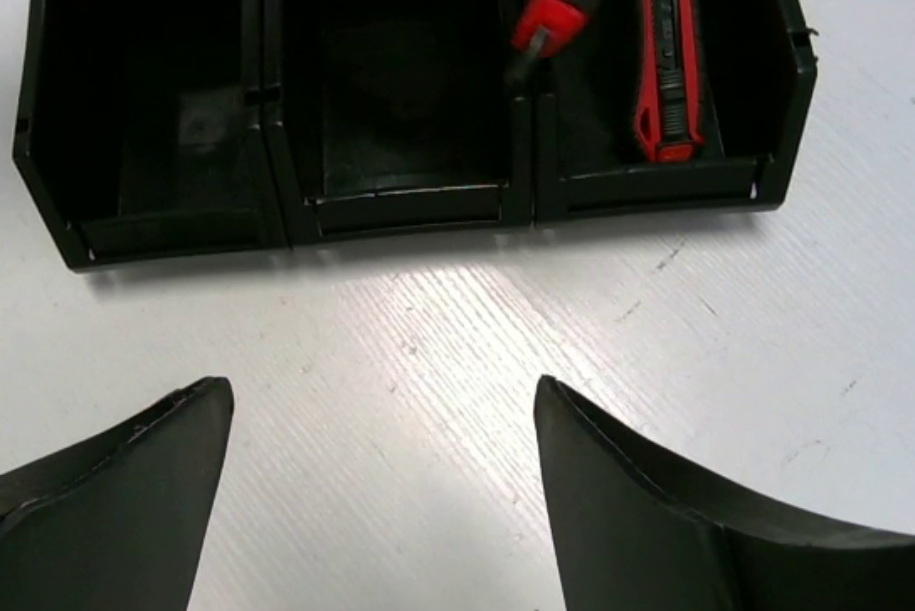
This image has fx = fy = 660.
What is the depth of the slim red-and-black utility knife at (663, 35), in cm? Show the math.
Real size ≈ 2.6 cm
Endpoints: (644, 35), (697, 35)
Size in pixels = 697 - 644 = 53 px
Depth = focal length × real size / size in pixels = 660 × 2.6 / 53 = 32.4 cm
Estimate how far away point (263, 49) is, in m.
0.306
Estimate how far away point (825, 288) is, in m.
0.333
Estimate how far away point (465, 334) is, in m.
0.346
